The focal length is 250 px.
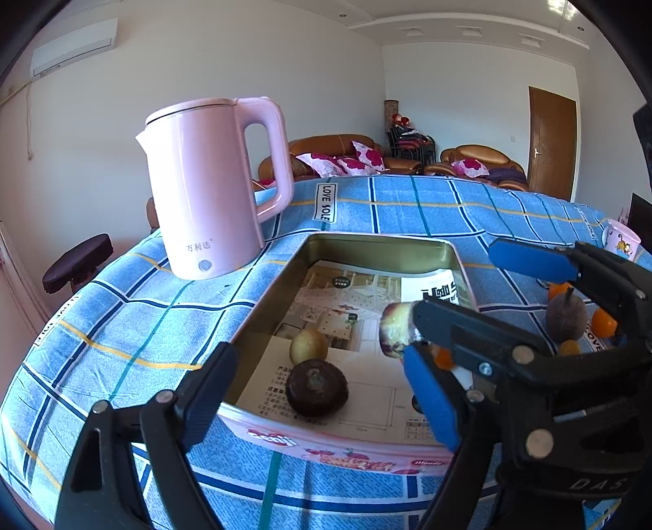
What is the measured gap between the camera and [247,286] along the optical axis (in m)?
0.26

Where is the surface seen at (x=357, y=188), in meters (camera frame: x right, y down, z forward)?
(0.067, -0.156, 0.406)

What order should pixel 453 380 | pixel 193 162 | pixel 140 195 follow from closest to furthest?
pixel 453 380 < pixel 193 162 < pixel 140 195

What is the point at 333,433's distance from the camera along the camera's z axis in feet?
0.41

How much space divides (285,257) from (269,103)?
198mm

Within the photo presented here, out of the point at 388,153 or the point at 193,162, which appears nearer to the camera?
the point at 193,162

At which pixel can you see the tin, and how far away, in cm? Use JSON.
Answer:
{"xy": [346, 448], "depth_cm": 8.7}

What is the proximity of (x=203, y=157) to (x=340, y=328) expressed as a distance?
0.748 ft

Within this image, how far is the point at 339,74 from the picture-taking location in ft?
8.60

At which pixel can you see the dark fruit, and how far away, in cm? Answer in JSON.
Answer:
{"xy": [316, 388], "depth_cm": 13.2}

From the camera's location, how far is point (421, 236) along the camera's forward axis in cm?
33.2

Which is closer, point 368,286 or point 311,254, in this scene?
point 368,286

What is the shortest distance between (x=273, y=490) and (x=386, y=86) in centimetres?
508.8

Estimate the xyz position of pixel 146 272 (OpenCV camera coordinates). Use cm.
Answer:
(-23.7, -0.8, 28.5)

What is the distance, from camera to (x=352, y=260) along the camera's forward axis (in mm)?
269

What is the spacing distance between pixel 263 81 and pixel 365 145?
158.9 centimetres

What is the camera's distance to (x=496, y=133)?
2.68 m

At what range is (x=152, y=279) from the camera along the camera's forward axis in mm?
280

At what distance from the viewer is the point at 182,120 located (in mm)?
197
